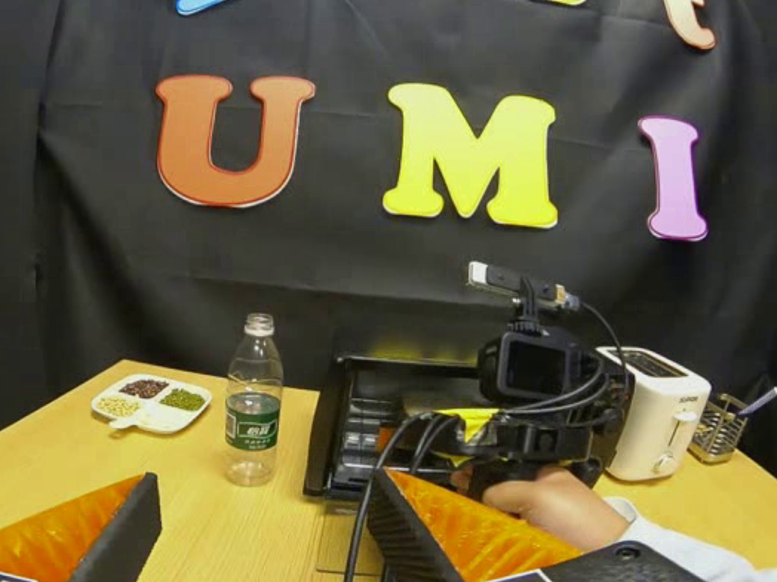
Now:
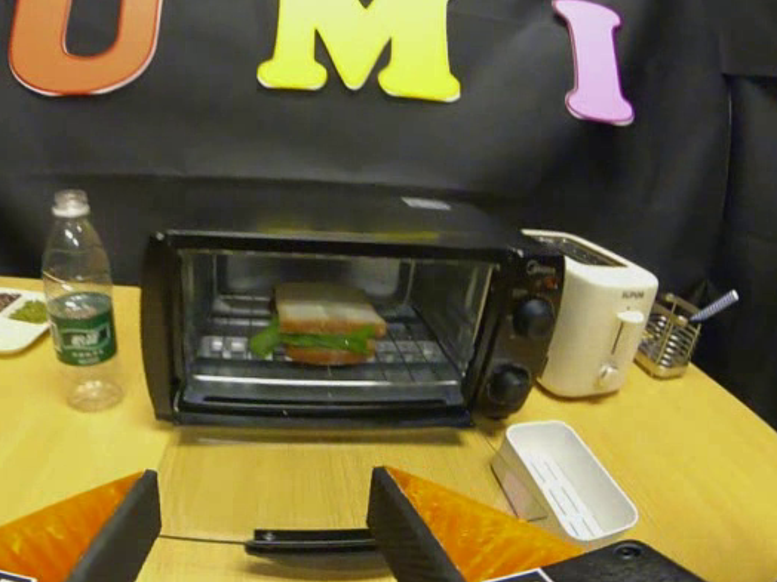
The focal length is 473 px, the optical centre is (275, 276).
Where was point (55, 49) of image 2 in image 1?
[201, 160]
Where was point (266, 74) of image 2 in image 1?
[390, 202]
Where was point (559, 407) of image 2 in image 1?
[622, 489]
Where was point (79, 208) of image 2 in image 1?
[266, 329]
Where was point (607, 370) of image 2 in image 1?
[663, 459]
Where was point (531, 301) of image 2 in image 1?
[607, 409]
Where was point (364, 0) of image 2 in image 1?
[475, 129]
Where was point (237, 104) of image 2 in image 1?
[363, 226]
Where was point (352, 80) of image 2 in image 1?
[464, 209]
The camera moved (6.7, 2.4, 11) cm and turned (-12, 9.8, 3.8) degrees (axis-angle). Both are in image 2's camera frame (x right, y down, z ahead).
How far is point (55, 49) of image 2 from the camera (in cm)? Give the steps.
In image 1: (201, 160)
Lens distortion: too large to triangulate
Depth by eye ≈ 63.8 cm
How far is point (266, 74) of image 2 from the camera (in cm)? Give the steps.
In image 1: (390, 202)
Lens distortion: too large to triangulate
Depth by eye ≈ 69.3 cm
